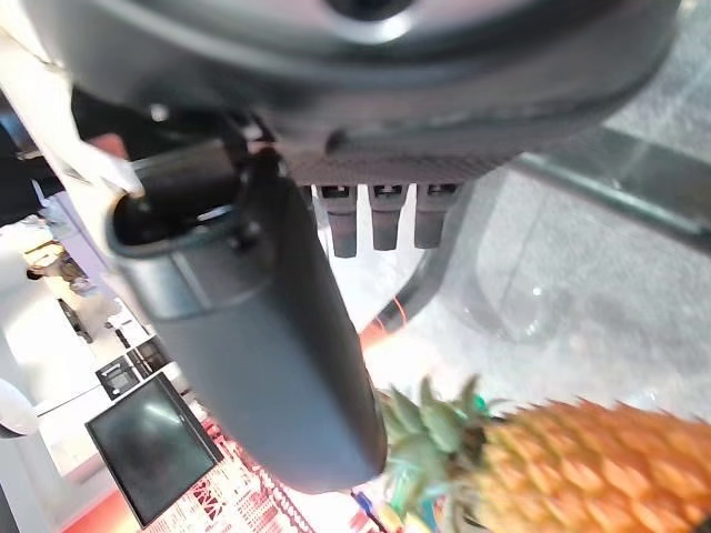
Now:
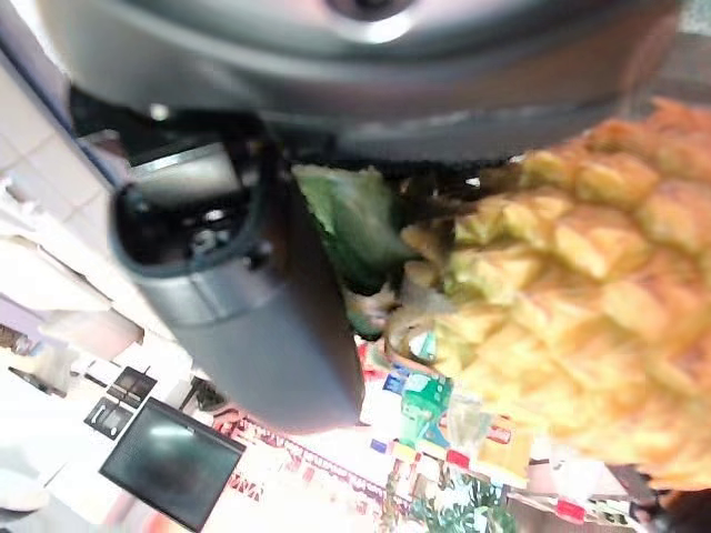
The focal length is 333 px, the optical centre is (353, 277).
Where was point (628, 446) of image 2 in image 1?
out of view
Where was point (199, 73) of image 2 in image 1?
on the gripper
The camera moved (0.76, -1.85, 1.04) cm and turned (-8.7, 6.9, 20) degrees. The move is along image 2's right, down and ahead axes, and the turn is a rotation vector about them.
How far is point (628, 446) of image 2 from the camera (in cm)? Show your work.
In image 1: out of view, so can't triangulate
Estimated depth ≈ 7.9 cm
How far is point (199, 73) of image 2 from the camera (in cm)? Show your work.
In image 1: it moves with the camera, so can't triangulate
Estimated depth ≈ 4.4 cm
